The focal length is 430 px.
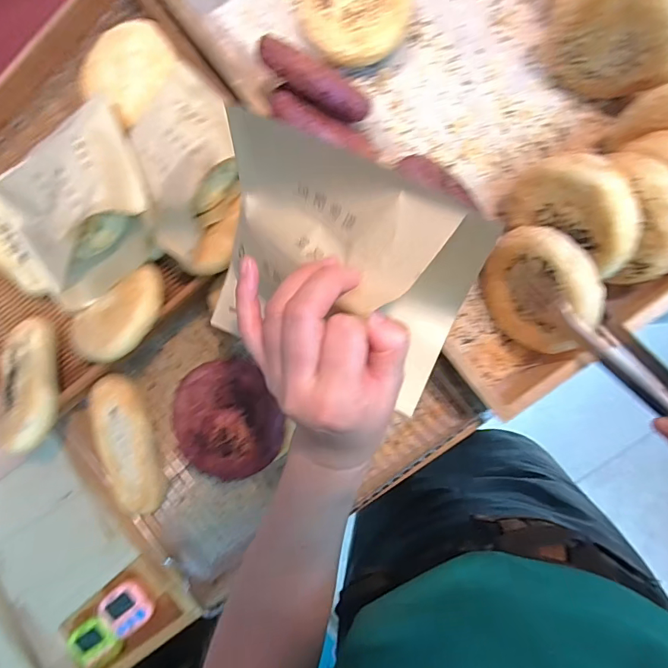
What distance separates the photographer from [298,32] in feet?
1.613

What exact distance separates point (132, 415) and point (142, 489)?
81mm

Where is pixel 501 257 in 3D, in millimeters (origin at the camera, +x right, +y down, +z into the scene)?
(163, -74, 423)

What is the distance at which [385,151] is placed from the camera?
48.7cm

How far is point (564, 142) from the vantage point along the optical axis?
1.503ft

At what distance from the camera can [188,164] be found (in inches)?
15.28

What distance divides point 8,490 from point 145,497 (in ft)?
0.736

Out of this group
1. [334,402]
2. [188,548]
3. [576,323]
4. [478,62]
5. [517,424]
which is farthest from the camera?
[517,424]

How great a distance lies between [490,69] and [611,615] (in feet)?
1.646

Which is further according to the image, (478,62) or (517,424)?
(517,424)

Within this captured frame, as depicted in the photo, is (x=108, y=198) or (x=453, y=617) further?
(x=108, y=198)

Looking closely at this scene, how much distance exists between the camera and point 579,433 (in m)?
1.331

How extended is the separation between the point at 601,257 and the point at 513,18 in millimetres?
284

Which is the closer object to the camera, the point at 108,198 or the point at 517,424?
the point at 108,198

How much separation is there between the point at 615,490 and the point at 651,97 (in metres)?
1.251

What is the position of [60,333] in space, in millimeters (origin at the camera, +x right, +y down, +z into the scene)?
(-316, -1, 503)

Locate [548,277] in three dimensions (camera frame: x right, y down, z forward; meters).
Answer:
(0.187, -0.049, 0.380)

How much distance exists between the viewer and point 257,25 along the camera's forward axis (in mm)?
504

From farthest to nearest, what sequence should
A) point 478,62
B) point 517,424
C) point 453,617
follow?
point 517,424
point 478,62
point 453,617

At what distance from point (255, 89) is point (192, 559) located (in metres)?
0.535

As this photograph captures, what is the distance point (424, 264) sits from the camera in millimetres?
225

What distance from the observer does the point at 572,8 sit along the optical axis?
38.4cm

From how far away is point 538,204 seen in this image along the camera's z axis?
412mm
